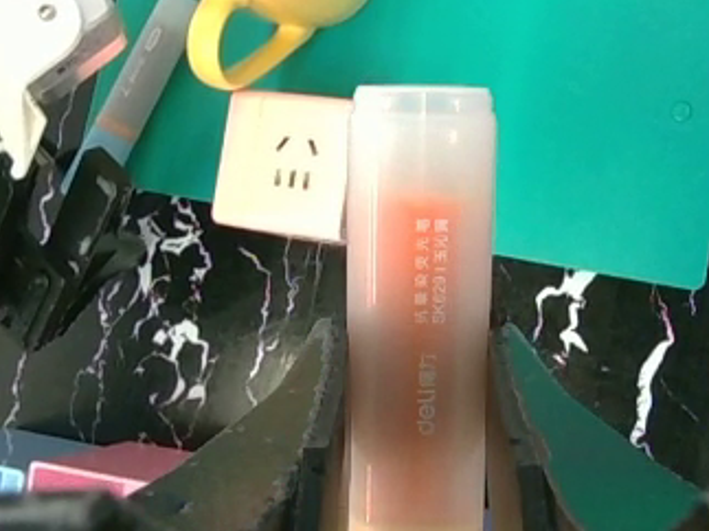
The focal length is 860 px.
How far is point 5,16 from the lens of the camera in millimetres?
296

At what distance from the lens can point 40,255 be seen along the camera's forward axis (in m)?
0.359

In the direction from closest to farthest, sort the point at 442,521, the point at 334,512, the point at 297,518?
the point at 297,518 → the point at 334,512 → the point at 442,521

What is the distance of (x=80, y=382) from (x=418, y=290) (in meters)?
0.360

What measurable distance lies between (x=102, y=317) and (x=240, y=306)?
0.077 meters

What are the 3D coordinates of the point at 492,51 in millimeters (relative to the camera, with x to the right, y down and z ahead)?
(65, -100, 394)

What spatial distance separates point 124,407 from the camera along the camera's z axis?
45.1 centimetres

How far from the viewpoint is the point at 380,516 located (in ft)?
0.467

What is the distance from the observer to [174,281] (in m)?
0.446

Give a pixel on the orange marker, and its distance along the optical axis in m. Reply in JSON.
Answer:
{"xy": [422, 352], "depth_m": 0.138}

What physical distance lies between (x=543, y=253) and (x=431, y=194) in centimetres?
25.8

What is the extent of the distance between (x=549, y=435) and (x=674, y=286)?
30.1 cm

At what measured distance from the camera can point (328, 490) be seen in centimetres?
10.4

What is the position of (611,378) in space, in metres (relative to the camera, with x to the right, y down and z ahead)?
(0.115, 0.051, 0.378)

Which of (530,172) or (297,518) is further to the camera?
(530,172)

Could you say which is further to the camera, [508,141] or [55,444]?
[55,444]

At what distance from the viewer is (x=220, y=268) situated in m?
0.439

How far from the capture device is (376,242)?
0.447 ft
